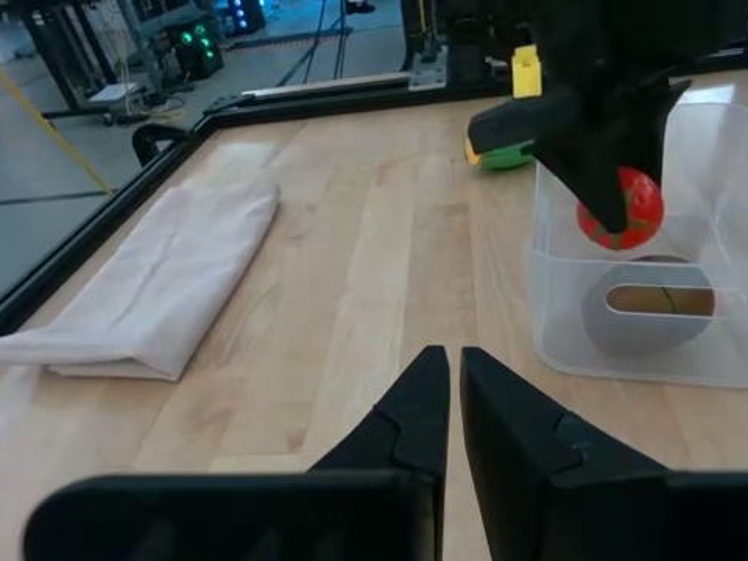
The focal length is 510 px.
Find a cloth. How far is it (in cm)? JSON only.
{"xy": [128, 329], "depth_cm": 33.5}
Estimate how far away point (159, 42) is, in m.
4.041
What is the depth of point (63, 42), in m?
3.505
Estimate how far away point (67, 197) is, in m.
2.734
